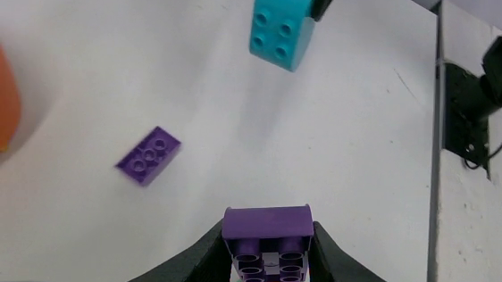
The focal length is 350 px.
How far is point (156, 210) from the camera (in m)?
0.355
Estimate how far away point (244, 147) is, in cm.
42.1
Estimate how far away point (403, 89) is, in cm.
57.5
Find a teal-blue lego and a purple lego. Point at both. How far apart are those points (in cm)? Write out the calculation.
Teal-blue lego: at (282, 24), depth ≈ 20.8 cm
Purple lego: at (152, 155), depth ≈ 36.0 cm
Offset in the image plane ≈ 15.0 cm
Depth offset = 36.0 − 20.8 = 15.2 cm
Straight-line distance = √(offset in the image plane² + depth offset²) = √(15.0² + 15.2²) = 21.4 cm
